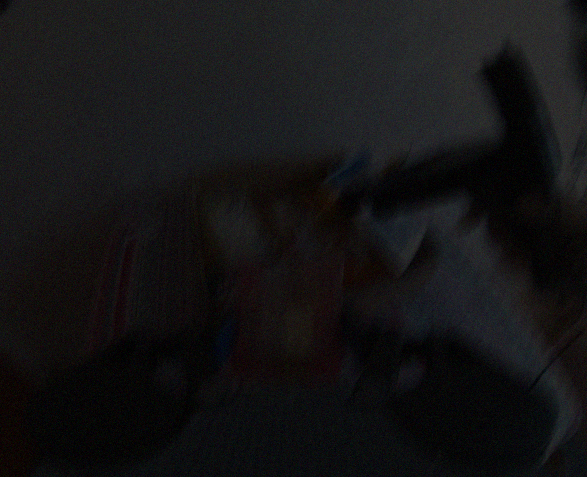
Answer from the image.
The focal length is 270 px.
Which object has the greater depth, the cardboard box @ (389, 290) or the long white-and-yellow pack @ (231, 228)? Between the cardboard box @ (389, 290) and the long white-and-yellow pack @ (231, 228), the one lying at greater depth is the long white-and-yellow pack.
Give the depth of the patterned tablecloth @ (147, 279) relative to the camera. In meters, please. Looking through the camera, the patterned tablecloth @ (147, 279) is about 0.314 metres away.
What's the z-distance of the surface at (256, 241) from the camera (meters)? The image puts the surface at (256, 241) at a depth of 0.328 metres.
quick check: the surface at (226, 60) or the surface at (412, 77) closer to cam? From the camera's viewpoint, the closer of the surface at (226, 60) and the surface at (412, 77) is the surface at (226, 60).
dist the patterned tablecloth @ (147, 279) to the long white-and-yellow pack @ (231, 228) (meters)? Straight-line distance, the patterned tablecloth @ (147, 279) to the long white-and-yellow pack @ (231, 228): 0.129 metres.
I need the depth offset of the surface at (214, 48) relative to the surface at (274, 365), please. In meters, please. The depth offset of the surface at (214, 48) relative to the surface at (274, 365) is 0.173 metres.
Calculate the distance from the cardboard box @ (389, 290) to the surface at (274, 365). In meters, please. Taking depth into account, the cardboard box @ (389, 290) and the surface at (274, 365) are 0.169 metres apart.
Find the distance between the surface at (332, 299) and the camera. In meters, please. Measured from the camera, the surface at (332, 299) is 0.145 metres away.
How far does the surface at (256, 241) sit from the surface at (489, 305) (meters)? In the real scene, the surface at (489, 305) and the surface at (256, 241) are separated by 0.330 metres, point to point.
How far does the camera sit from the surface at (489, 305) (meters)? The distance between the lens and the surface at (489, 305) is 0.300 metres.
